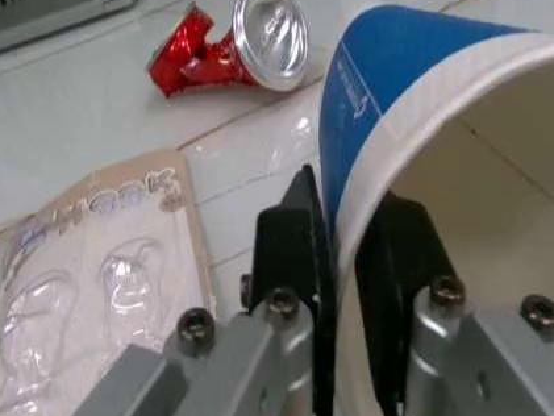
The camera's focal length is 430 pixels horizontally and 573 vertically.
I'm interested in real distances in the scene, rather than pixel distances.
The straight-line distance between the spot at pixel (x=75, y=366) and the spot at pixel (x=57, y=279) is 5.4 cm.
The range from the camera to the spot at pixel (x=425, y=104) is 9.4 cm.
Subtracting the depth of the spot at pixel (x=75, y=366) from that of the spot at pixel (x=57, y=279) gives 4.1 cm.
When the spot at pixel (x=69, y=281) and the spot at pixel (x=7, y=75) are compared by camera distance, the farther is the spot at pixel (x=7, y=75).
As for the spot at pixel (x=125, y=273) and the spot at pixel (x=462, y=345), the farther away is the spot at pixel (x=125, y=273).
Straight-line distance, the spot at pixel (x=425, y=104) to the spot at pixel (x=69, y=281): 18.0 cm.
